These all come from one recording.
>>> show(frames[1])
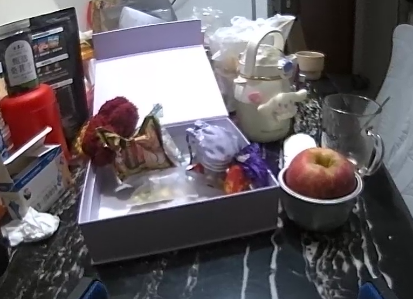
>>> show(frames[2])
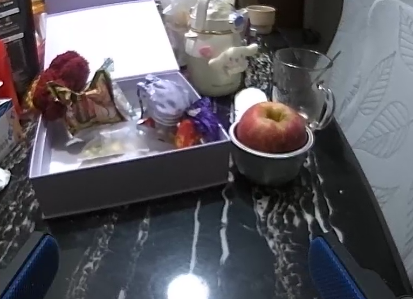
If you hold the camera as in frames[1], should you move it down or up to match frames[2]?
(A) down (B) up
(A)
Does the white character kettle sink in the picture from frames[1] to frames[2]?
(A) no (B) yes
(A)
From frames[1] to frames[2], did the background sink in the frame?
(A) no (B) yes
(A)
